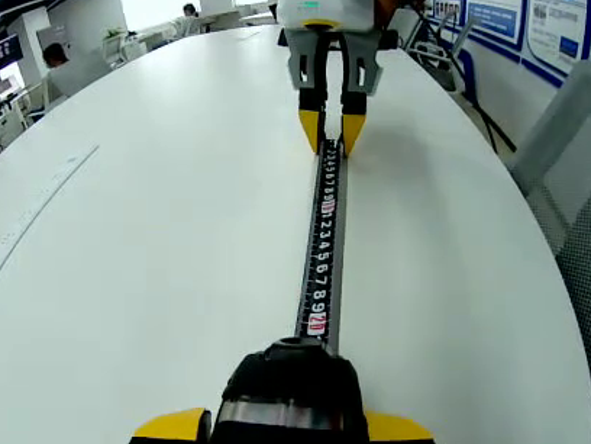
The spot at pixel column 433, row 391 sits 13.3 cm from the camera.
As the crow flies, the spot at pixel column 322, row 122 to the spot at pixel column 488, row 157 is 20.7 cm.
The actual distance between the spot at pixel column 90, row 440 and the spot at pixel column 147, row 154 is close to 32.5 cm.
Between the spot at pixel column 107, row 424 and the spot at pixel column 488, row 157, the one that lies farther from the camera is the spot at pixel column 488, row 157.
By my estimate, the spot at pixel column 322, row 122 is 29.2 cm from the camera.
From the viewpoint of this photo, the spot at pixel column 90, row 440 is 11.3 cm away.
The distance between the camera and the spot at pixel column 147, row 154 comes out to 35.0 cm.
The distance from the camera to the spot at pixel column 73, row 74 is 107.7 cm.
